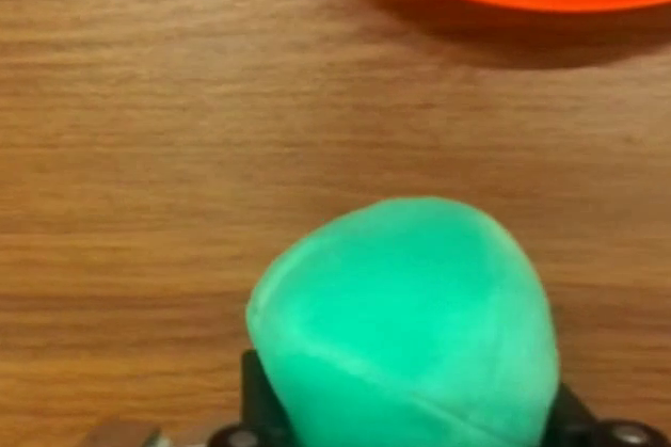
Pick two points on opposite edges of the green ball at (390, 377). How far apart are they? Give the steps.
Physical span ≈ 5.3 cm
Edge pixels: (291, 425), (548, 301)
Apparent span = sqrt((548 - 291)^2 + (425 - 301)^2) = 285 px
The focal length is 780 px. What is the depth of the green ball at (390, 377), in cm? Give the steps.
Distance from the camera = focal length * physical span / apparent span = 780 * 5.3 / 285 = 14.5 cm
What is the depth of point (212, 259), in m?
0.21
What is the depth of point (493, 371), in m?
0.13
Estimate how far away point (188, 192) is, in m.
0.21
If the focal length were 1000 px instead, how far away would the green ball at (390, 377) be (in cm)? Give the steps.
Distance from the camera = focal length * physical span / apparent span = 1000 * 5.3 / 285 = 18.6 cm
